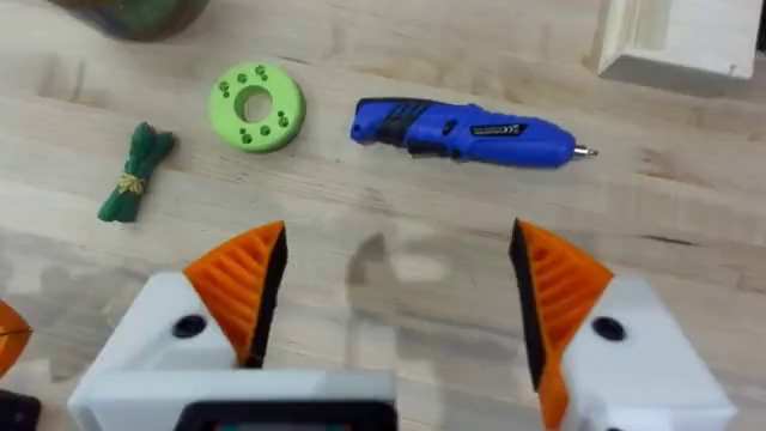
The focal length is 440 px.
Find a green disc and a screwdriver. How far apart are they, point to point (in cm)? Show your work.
Green disc: pixel (256, 107), depth ≈ 43.8 cm
Screwdriver: pixel (461, 129), depth ≈ 38.9 cm
Offset across the image ≈ 19.9 cm
Depth offset = 43.8 − 38.9 = 4.9 cm
Total distance = √(offset across the image² + depth offset²) = √(19.9² + 4.9²) = 20.5 cm
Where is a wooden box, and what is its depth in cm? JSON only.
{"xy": [682, 43], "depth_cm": 38.2}
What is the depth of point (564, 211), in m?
0.421
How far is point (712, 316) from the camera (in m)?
0.406
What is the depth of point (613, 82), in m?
0.433
